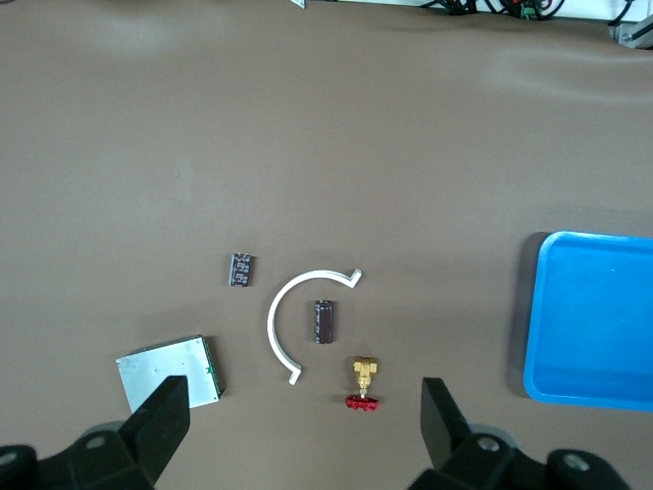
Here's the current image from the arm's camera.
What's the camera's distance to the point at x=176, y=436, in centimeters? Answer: 14.1 cm from the camera.
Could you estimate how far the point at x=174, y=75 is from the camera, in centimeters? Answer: The depth is 59.0 cm.
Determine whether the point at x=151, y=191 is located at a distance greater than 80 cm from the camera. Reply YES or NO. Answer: NO.
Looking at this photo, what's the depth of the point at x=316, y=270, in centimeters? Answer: It's about 61.1 cm away.
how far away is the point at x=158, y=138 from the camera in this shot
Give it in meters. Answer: Looks like 0.594 m.
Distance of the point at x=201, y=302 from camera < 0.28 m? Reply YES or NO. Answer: NO.
